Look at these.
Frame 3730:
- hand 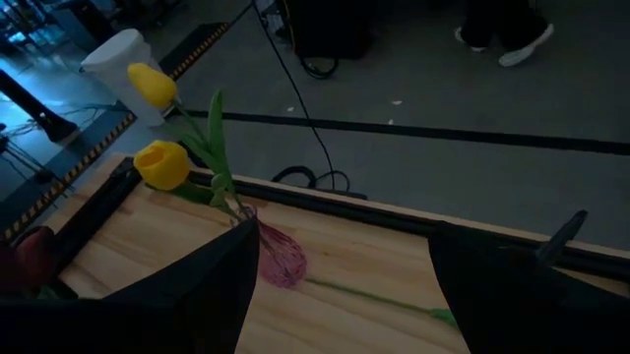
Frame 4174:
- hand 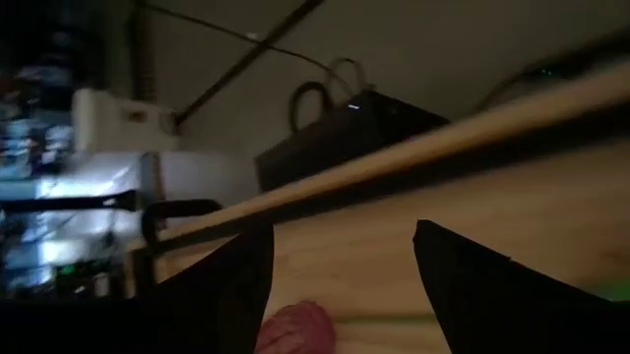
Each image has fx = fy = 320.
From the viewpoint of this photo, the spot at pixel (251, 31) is 6.2 feet away.
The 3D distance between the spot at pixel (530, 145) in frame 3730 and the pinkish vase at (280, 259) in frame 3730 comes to 5.0 feet.
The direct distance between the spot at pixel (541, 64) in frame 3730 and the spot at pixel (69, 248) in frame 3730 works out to 7.6 feet.
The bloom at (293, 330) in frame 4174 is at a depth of 1.0 feet.
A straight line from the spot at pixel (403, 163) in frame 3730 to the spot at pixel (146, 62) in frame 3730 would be 6.5 feet long.
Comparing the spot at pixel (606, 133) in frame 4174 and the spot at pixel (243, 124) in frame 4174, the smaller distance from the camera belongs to the spot at pixel (606, 133) in frame 4174.
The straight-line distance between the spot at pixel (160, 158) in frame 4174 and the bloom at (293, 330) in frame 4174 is 9.2 feet.
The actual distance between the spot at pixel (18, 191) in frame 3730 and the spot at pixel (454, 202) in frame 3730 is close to 10.4 feet.
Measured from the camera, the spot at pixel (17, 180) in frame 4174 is 13.5 feet away.
